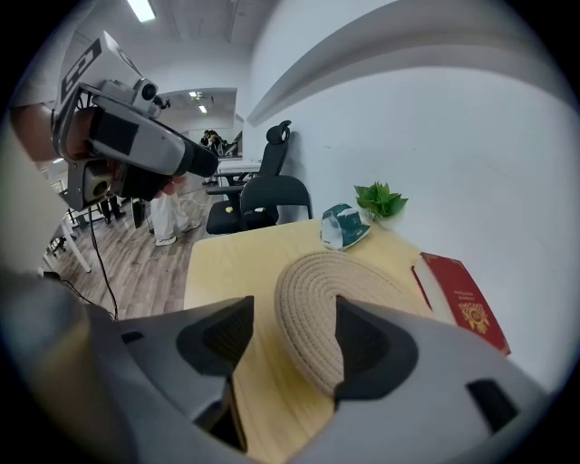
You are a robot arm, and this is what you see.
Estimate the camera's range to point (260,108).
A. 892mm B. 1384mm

B

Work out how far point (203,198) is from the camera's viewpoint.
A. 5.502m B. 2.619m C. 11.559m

B

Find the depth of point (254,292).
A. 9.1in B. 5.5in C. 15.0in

A

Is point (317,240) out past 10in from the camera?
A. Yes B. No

A

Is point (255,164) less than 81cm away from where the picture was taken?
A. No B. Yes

A

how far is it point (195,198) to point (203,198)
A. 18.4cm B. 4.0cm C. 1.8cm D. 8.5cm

A

